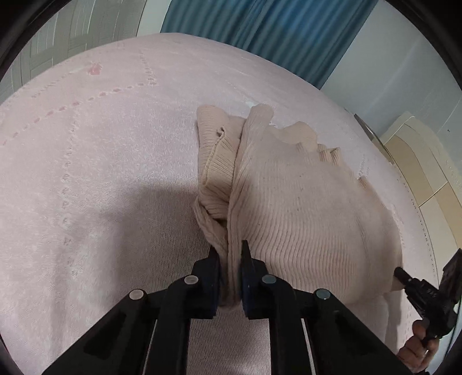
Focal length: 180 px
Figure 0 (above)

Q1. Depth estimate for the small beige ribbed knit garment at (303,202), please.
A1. approximately 0.176 m

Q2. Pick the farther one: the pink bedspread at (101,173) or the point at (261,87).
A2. the point at (261,87)

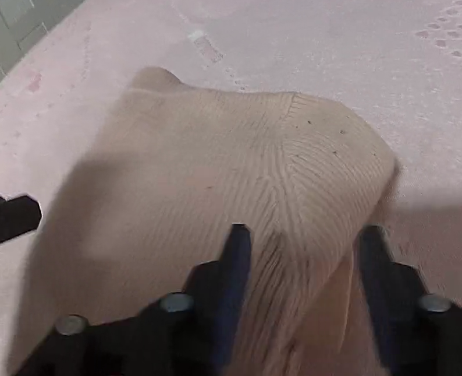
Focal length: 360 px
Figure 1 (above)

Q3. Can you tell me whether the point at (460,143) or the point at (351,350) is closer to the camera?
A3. the point at (351,350)

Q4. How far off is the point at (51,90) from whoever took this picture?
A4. approximately 0.548 m

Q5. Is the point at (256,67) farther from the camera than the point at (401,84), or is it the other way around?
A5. the point at (256,67)

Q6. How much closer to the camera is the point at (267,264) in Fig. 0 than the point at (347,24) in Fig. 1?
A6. 0.220 m

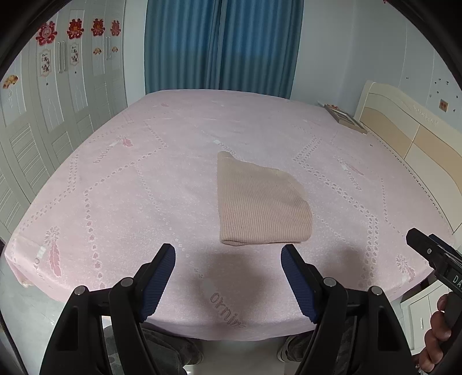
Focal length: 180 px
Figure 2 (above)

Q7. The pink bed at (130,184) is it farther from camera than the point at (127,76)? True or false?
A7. false

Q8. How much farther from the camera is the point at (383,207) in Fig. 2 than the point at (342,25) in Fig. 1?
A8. 0.146 m

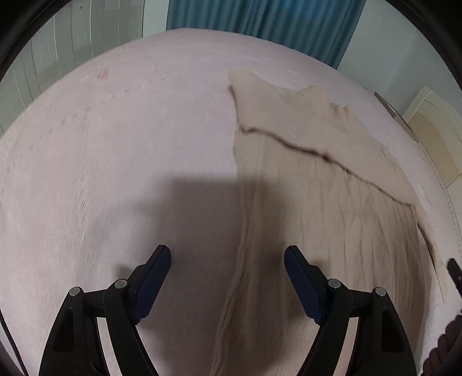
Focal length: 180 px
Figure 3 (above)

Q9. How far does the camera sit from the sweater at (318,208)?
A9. approximately 0.152 m

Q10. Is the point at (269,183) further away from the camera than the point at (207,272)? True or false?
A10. true

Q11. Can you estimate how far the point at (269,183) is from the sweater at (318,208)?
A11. approximately 0.051 m

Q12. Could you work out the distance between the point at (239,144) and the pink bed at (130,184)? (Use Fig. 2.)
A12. approximately 0.413 m

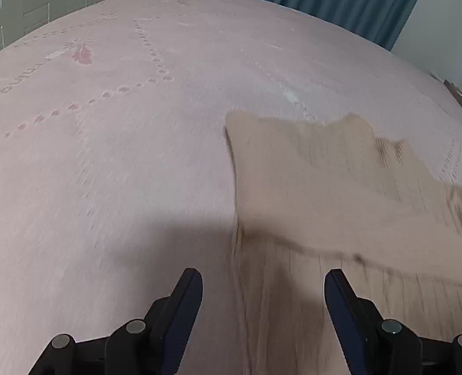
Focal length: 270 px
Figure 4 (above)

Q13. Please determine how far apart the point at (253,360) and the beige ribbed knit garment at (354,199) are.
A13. approximately 0.200 m

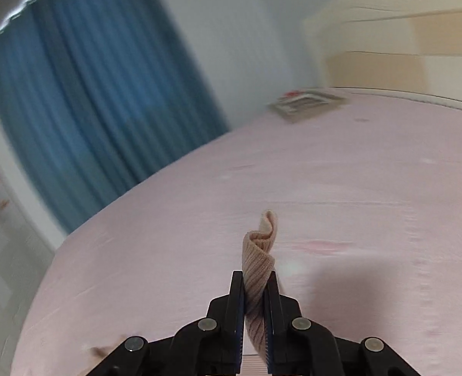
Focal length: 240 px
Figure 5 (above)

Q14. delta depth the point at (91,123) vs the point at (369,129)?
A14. approximately 0.960 m

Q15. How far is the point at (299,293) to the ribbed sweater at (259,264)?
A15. approximately 0.255 m

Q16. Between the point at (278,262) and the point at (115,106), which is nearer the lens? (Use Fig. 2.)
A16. the point at (278,262)

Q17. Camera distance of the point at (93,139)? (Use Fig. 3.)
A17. approximately 0.158 m

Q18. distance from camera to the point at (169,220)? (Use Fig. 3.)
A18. approximately 0.125 m

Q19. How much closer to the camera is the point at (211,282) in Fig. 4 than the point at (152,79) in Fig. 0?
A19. 0.077 m

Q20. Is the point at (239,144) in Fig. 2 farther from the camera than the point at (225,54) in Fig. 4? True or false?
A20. true

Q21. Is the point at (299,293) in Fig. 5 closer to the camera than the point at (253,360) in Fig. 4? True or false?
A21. false

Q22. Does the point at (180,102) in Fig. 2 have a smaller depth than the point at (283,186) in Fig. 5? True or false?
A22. false

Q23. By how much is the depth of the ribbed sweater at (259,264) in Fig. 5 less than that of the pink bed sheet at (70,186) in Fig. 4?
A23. 0.101 m

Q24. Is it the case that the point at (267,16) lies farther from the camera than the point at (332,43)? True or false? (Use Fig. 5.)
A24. true

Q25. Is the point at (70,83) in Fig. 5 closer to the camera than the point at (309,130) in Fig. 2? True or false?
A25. false

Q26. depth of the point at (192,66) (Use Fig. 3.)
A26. approximately 0.288 m

